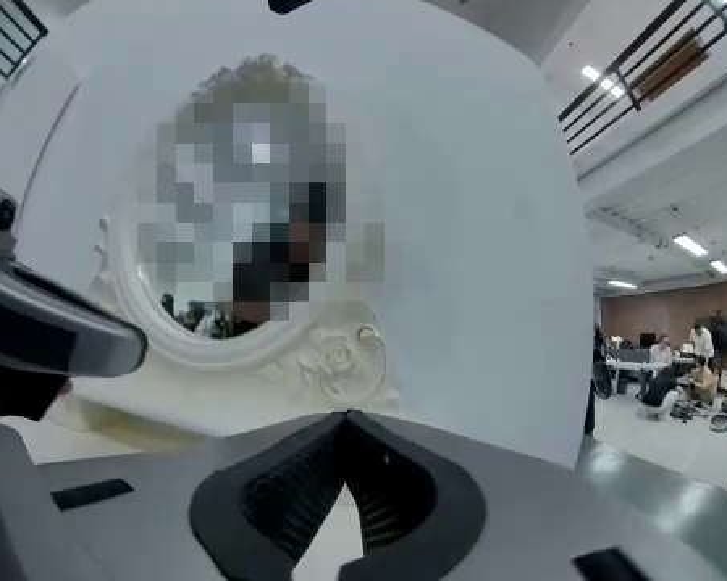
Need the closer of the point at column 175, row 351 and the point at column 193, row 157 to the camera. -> The point at column 175, row 351, it seems.
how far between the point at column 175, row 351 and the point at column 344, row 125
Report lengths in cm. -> About 53.4 cm apart.
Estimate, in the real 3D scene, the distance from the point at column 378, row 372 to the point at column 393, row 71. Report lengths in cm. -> About 67.8 cm apart.
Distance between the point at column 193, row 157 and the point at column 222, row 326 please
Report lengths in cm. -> Around 37.5 cm.
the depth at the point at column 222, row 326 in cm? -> Maybe 39.0 cm.
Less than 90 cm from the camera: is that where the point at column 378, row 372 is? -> Yes
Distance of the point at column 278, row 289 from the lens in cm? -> It's roughly 40.9 cm from the lens.
